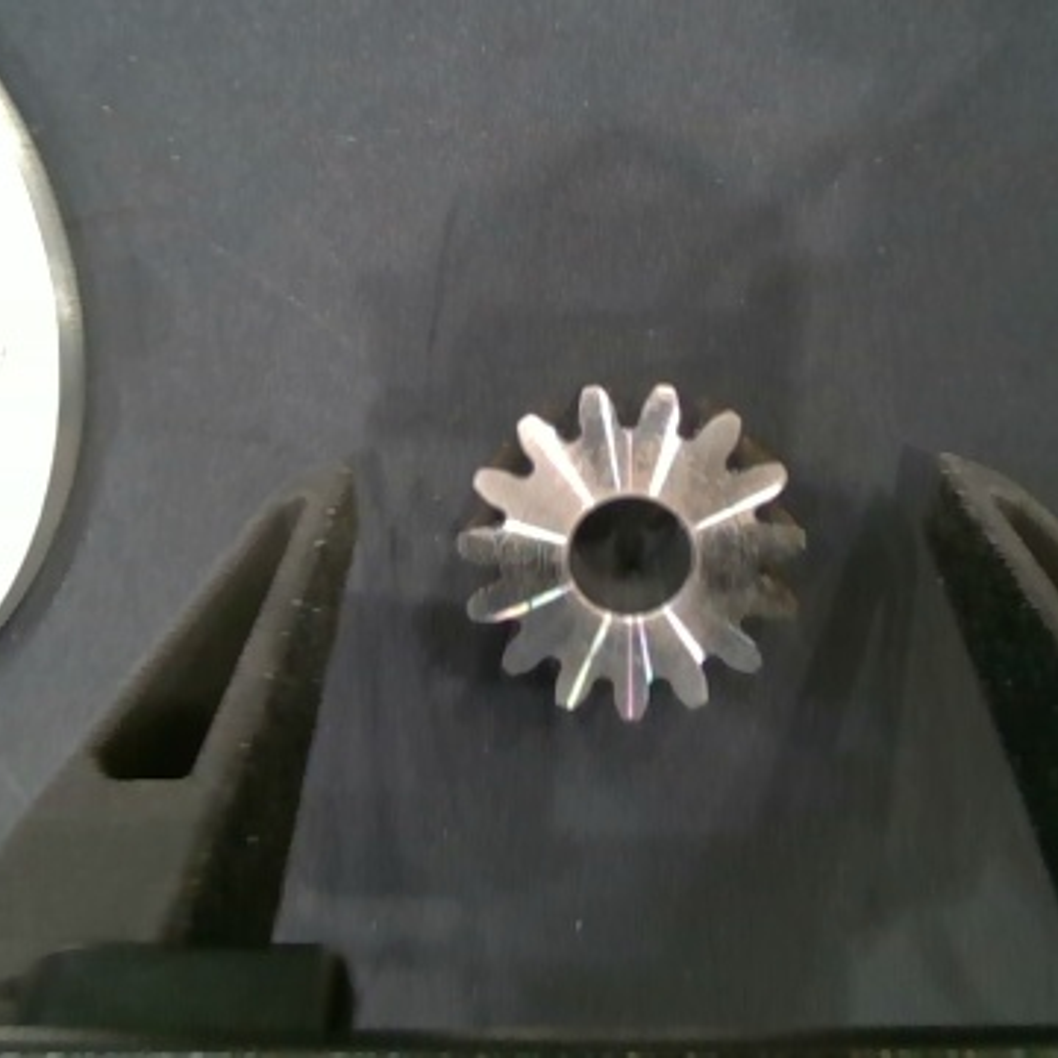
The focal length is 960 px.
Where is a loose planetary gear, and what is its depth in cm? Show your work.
Location: (633, 589)
Edges: (605, 681), (661, 386)
Apparent size = sqrt((661 - 605)^2 + (681 - 386)^2) = 300 px
True size: about 3.6 cm
Depth = focal length * true size / apparent size = 960 * 3.6 / 300 = 11.5 cm
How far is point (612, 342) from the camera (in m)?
0.13
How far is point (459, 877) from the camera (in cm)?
15.3
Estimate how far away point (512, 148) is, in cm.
12.9
